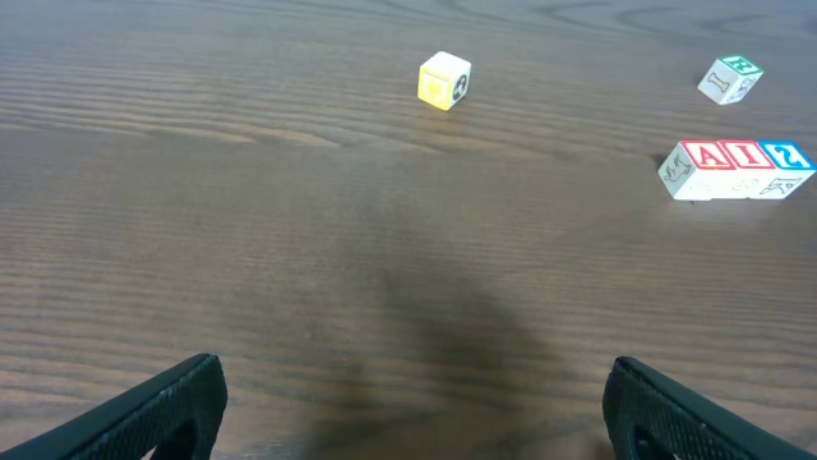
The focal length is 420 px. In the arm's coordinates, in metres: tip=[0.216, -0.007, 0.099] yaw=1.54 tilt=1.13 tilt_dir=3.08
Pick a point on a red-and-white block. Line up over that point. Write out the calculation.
Red-and-white block: pixel (730, 168)
Going straight down, the gripper lands: below the picture
Error right in the picture ≈ 0.223 m
Error up in the picture ≈ 0.175 m
Picture right, in the arm's axes = (cos(yaw), sin(yaw)) = (cos(1.54), sin(1.54)) = (0.031, 1.000)
Picture up, in the arm's axes = (-sin(yaw), cos(yaw)) = (-1.000, 0.031)
Move = error right × picture right + error up × picture up = 0.223 × (0.031, 1.000) + 0.175 × (-1.000, 0.031) = (-0.168, 0.228) m
Goal = tip + move = (0.216, -0.007) + (-0.168, 0.228) = (0.048, 0.221) m
Distance to move = √((-0.168)² + 0.228²) = 0.283 m
Already lined up (within 0.02 m)? 0.283 ≥ 0.02, so no
